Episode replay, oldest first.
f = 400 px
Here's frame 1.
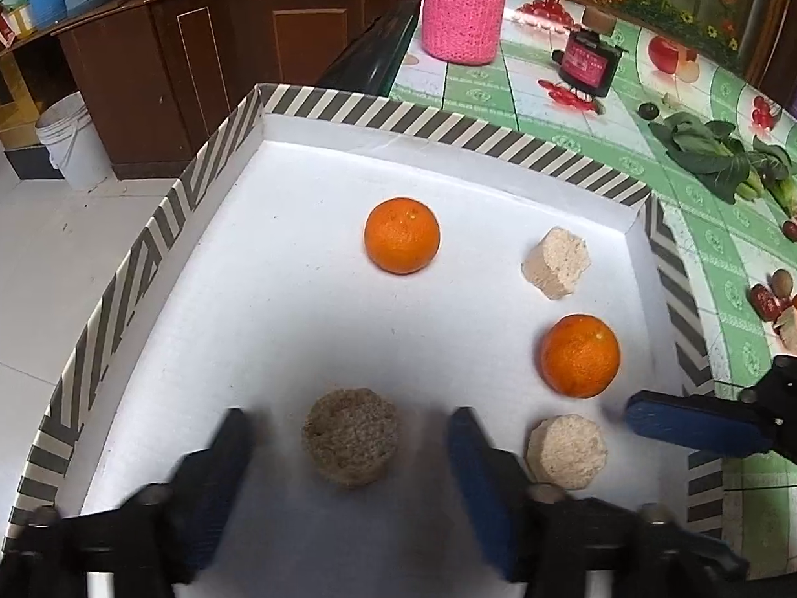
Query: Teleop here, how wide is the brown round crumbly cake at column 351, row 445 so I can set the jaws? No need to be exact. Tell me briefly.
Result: I'd put it at 3 cm.
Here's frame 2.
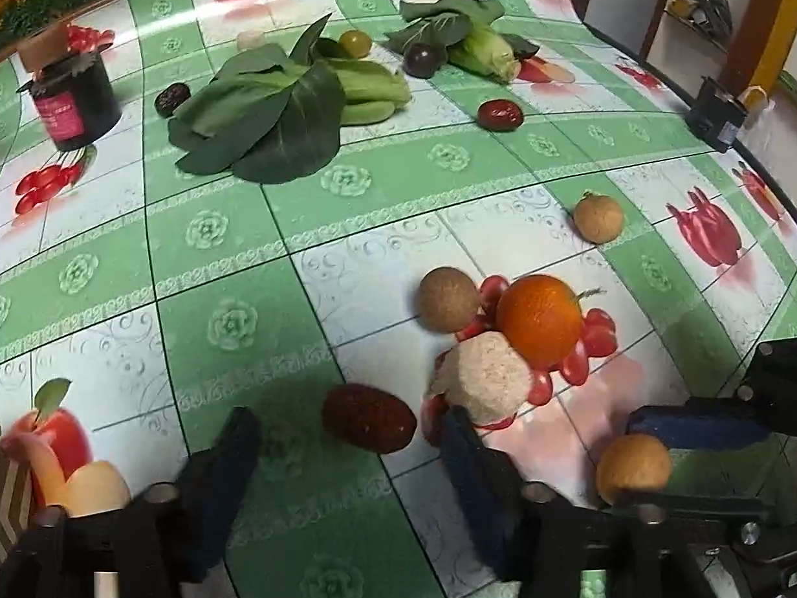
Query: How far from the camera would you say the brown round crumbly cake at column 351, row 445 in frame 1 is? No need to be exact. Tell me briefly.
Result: 11 cm, roughly.
